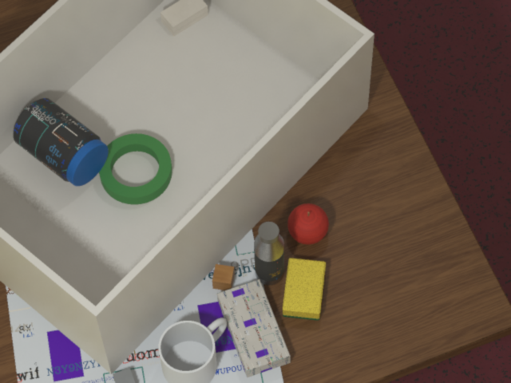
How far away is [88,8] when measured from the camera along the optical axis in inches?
98.84

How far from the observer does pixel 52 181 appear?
8.360ft

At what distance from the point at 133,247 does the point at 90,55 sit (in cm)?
33.8

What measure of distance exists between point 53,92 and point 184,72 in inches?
8.55

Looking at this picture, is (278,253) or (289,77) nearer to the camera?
(278,253)

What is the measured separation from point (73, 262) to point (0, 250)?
183mm

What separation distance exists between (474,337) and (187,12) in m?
0.716

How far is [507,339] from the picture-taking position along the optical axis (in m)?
3.068

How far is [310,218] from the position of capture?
2.451 meters

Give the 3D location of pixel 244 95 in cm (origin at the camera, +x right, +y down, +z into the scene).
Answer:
(-1.7, -15.5, 261.5)

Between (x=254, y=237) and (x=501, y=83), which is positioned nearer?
(x=254, y=237)

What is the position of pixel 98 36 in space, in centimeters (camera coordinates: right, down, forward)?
(-25.1, -24.9, 259.5)

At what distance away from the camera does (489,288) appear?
2456 mm

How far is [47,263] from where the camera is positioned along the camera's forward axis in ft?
8.145

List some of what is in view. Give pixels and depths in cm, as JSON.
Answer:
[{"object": "cube", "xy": [223, 277], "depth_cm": 243.9}, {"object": "box", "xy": [253, 328], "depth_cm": 240.0}]

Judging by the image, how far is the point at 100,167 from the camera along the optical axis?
252.0 cm

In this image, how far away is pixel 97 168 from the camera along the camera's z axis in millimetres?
2513
